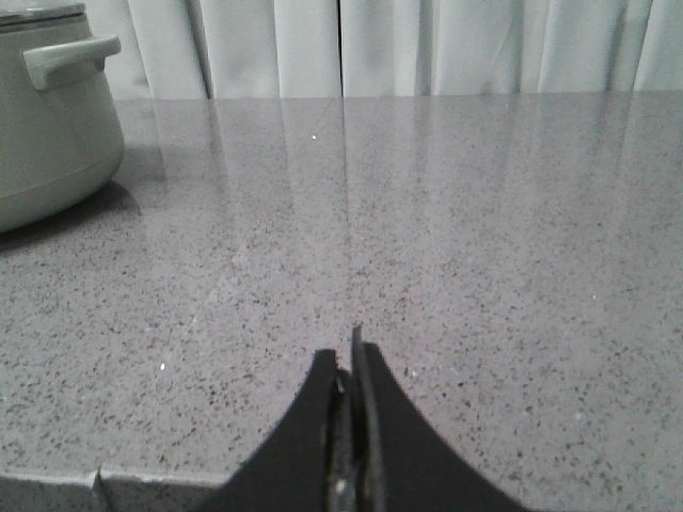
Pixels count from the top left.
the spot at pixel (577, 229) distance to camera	35.0 cm
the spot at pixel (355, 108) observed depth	68.6 cm
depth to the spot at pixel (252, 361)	24.5 cm
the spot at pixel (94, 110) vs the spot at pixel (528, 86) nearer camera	the spot at pixel (94, 110)
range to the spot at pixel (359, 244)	34.5 cm
